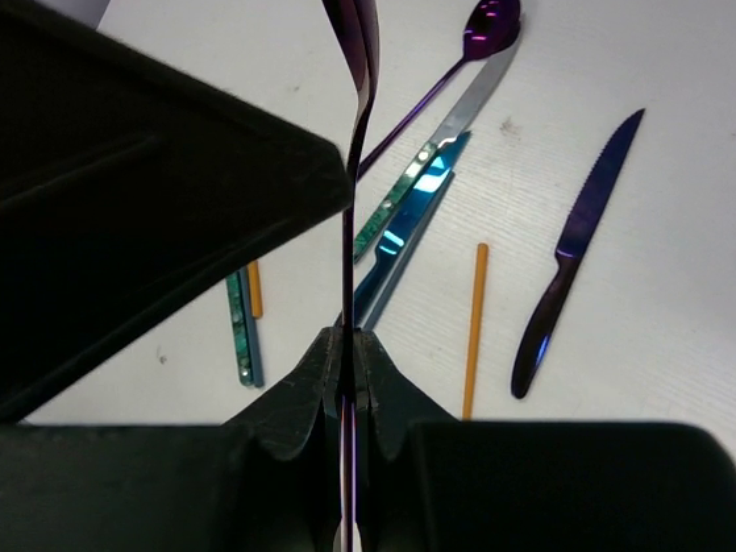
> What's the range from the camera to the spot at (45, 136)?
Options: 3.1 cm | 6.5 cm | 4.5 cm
6.5 cm
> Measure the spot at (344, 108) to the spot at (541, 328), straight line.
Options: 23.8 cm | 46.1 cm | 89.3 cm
23.8 cm
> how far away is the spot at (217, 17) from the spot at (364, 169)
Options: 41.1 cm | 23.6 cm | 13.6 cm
23.6 cm
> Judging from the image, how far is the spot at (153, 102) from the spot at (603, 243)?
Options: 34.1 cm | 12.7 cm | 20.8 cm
34.1 cm
